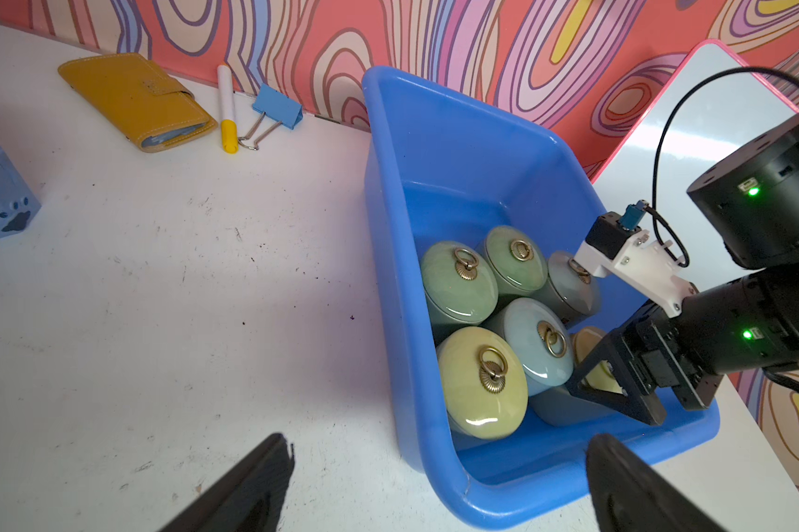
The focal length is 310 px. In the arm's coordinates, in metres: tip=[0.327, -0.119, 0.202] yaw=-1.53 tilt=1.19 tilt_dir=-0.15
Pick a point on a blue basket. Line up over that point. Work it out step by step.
Blue basket: at (496, 503)
Spot straight below the gripper: (326, 503)
Offset right in the image ≈ 0.065 m
Offset up in the image ≈ -0.007 m
Image right, in the arm's axes = (cos(yaw), sin(yaw)) = (cos(-1.53), sin(-1.53)) = (0.041, -0.999)
Image up, in the arm's axes = (-sin(yaw), cos(yaw)) = (0.999, 0.041)
Move = offset right × image right + offset up × image up = 0.065 × (0.041, -0.999) + (-0.007) × (0.999, 0.041) = (-0.004, -0.065) m
Target = tip + move = (0.327, -0.119) + (-0.004, -0.065) = (0.323, -0.184) m
Length of the move = √((-0.004)² + (-0.065)²) = 0.065 m
Lined up before moving (within 0.02 m)? 0.065 ≥ 0.02, so no
